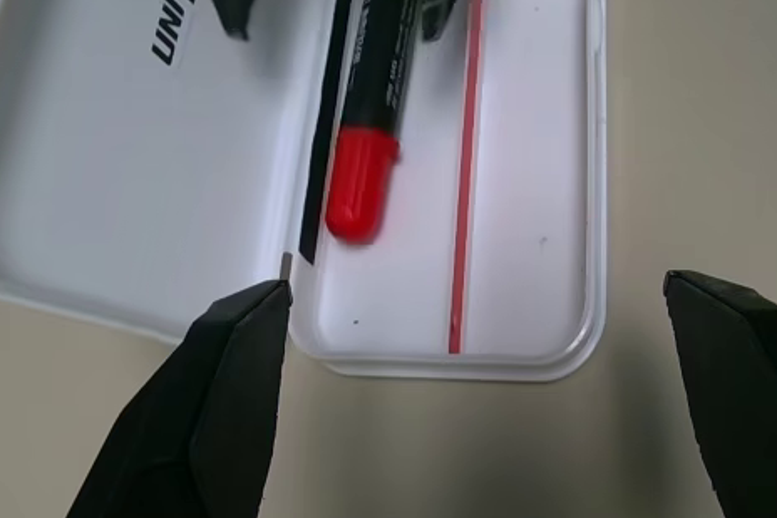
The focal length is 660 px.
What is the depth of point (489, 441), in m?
0.17
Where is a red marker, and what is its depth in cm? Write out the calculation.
Pixel: (362, 121)
Opposite edges: (352, 62), (407, 73)
Span in the image = √((407 - 352)² + (73 - 62)²) = 56 px
Physical span ≈ 1.7 cm
Distance from the camera = focal length · physical span / span in the image = 660 · 1.7 / 56 = 20.0 cm
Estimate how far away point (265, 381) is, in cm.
11.0
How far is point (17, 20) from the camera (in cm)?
14.4
